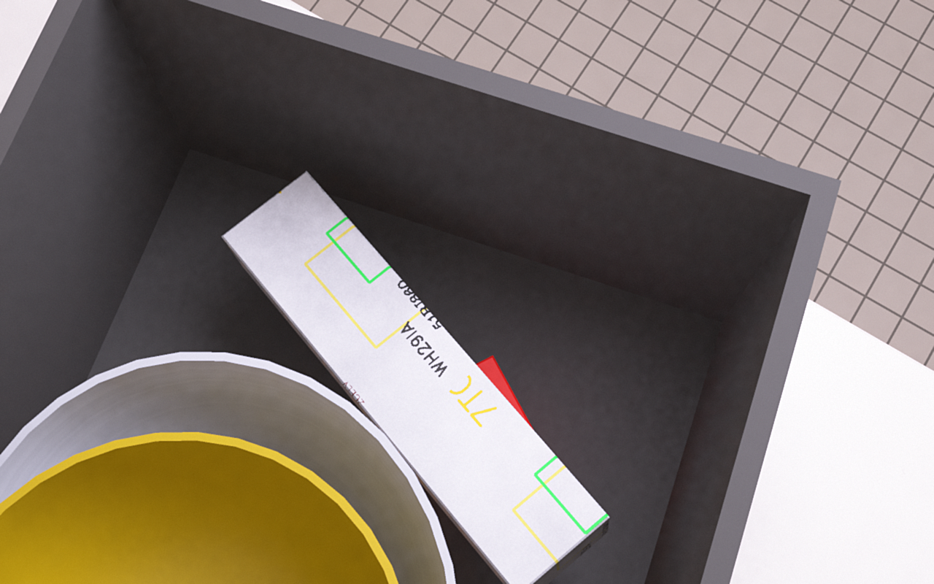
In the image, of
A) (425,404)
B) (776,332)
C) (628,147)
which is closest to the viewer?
(776,332)

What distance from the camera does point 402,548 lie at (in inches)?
17.90

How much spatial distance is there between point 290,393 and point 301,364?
153 millimetres

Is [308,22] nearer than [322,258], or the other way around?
[308,22]

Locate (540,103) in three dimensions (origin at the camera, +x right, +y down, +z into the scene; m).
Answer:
(0.027, -0.070, 0.461)

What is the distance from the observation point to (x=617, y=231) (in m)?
0.546

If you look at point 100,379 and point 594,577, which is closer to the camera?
point 100,379

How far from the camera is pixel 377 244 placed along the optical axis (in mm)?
622

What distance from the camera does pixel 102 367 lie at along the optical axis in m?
0.603

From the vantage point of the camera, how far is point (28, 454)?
0.460 m

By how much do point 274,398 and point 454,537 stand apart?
15.5 centimetres

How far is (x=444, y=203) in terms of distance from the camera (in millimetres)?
586

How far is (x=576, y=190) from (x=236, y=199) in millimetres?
196

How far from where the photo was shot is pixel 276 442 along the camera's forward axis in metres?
0.474

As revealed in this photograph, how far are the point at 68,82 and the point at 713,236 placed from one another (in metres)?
0.265

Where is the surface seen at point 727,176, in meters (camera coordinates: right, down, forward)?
(0.096, -0.043, 0.459)

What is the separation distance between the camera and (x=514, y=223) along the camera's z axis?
1.898ft
